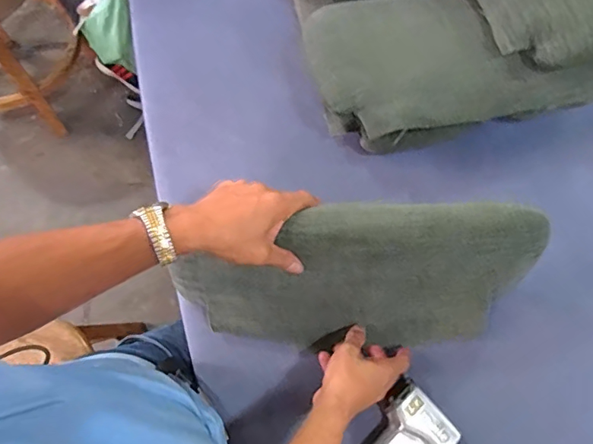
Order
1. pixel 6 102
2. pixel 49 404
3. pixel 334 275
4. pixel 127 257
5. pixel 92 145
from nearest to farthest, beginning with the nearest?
pixel 49 404, pixel 127 257, pixel 334 275, pixel 6 102, pixel 92 145

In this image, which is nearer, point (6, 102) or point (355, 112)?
point (355, 112)

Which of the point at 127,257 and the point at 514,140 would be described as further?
the point at 514,140

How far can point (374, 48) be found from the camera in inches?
25.44

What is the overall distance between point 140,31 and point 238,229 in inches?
21.30

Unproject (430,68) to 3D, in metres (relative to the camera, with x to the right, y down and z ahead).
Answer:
(0.179, -0.205, 0.648)

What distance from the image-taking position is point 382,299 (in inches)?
23.11

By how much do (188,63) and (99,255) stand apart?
507 mm

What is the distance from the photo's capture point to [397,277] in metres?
0.554

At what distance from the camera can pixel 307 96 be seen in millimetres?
789

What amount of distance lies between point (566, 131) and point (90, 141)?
4.625 feet

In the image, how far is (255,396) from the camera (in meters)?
0.635

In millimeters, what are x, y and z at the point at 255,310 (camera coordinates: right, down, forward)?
(-50, 110, 600)

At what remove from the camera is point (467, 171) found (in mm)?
753

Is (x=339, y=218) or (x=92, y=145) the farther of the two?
(x=92, y=145)

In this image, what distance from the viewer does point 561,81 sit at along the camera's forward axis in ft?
2.192

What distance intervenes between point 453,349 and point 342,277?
0.740 feet

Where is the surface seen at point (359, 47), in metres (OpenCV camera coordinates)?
(0.085, -0.234, 0.650)

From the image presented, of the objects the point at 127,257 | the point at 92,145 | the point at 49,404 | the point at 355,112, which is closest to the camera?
the point at 49,404

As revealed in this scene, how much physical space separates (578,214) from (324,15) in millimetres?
471

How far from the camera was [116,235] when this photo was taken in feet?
1.379

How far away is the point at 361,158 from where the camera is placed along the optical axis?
76.0cm

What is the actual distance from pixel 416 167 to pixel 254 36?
0.357 meters
